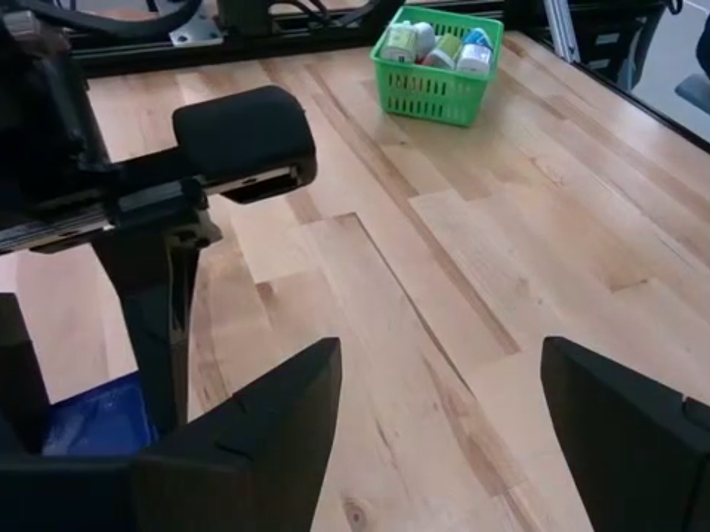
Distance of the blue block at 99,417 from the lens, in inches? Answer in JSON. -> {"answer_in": 6.3}
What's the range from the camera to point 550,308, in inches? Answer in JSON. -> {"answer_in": 11.9}
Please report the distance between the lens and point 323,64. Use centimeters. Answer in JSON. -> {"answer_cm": 54.0}
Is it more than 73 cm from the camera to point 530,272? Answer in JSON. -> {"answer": false}
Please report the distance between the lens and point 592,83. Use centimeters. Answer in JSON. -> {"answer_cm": 53.5}
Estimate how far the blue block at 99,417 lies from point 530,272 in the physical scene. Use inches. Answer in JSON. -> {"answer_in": 10.4}
